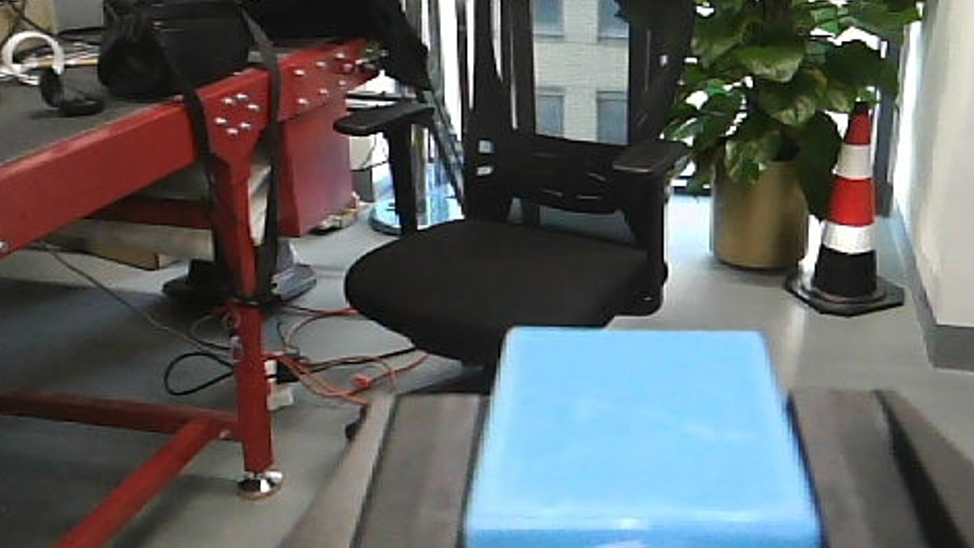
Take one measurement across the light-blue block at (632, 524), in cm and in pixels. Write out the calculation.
Actual size ≈ 2.8 cm
Endpoints: (466, 524), (817, 524)
Size in pixels = 817 - 466 = 351 px
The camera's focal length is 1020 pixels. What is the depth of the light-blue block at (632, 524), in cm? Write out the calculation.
Distance from the camera = focal length * actual size / size in pixels = 1020 * 2.8 / 351 = 8.1 cm
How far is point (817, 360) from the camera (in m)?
2.31
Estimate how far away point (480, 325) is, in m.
1.66
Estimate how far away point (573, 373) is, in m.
0.10
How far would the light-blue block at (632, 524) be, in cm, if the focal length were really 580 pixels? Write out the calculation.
Distance from the camera = focal length * actual size / size in pixels = 580 * 2.8 / 351 = 4.6 cm
